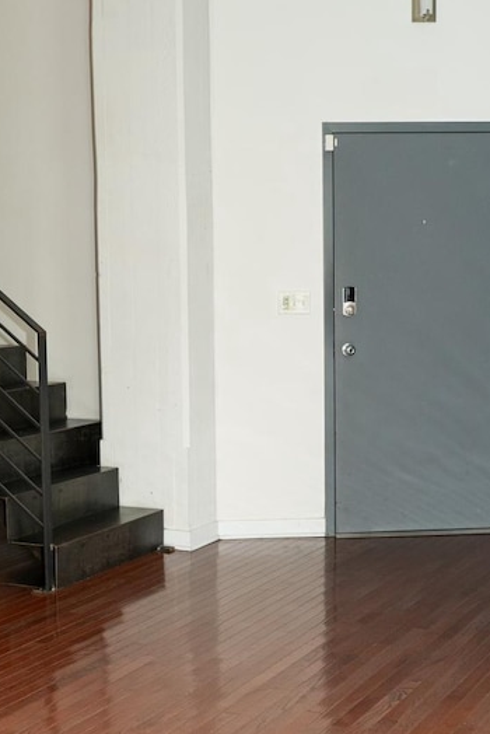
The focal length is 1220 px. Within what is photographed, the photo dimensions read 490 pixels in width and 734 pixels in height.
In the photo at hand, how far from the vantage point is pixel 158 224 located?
646 cm

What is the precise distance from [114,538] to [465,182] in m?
2.72

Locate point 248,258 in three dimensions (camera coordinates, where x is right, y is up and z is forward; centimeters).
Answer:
(2, 60, 675)

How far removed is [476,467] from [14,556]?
260cm

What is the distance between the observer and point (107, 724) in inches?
157

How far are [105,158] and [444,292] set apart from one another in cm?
199

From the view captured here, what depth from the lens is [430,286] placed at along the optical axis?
6784 mm

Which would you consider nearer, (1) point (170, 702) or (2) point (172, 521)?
(1) point (170, 702)

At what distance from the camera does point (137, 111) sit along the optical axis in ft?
21.2

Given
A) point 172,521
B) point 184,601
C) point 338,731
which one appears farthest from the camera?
point 172,521

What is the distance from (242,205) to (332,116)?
676mm

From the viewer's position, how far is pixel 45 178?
23.5ft

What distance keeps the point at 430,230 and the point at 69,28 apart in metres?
2.36

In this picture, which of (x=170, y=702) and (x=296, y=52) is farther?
(x=296, y=52)

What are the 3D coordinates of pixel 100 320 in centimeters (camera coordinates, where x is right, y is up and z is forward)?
(-80, 26, 670)

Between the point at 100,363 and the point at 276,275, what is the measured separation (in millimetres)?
1102

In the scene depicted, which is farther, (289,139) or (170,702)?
(289,139)

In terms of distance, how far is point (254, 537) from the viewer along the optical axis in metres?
6.79

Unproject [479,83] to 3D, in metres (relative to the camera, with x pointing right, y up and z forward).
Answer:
(1.27, 1.53, 6.75)

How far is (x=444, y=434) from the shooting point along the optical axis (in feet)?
22.4

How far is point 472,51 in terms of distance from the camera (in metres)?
6.73

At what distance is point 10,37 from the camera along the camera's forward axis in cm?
720

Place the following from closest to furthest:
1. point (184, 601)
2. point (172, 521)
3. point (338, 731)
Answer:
1. point (338, 731)
2. point (184, 601)
3. point (172, 521)
